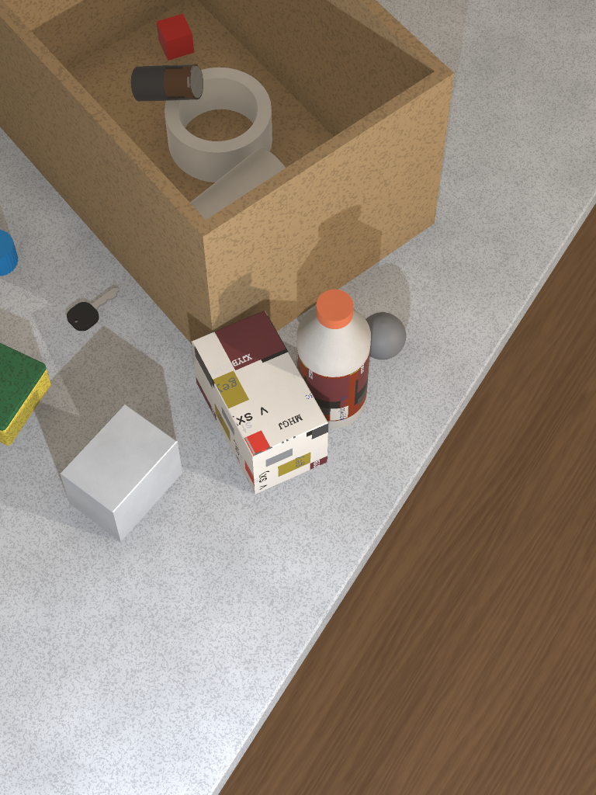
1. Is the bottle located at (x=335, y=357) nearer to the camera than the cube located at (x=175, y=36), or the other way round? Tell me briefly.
I'd say the bottle.
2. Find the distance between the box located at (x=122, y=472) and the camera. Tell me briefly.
The depth is 4.3 feet.
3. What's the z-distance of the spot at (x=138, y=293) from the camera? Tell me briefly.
Approximately 4.8 feet.
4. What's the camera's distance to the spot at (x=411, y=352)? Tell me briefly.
Around 4.7 feet.
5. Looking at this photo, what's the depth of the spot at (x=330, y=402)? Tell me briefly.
The depth is 4.4 feet.
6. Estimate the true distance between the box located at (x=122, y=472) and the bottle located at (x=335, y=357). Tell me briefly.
Close to 0.7 feet.
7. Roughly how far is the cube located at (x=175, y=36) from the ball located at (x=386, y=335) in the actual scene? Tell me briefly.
Roughly 1.3 feet.
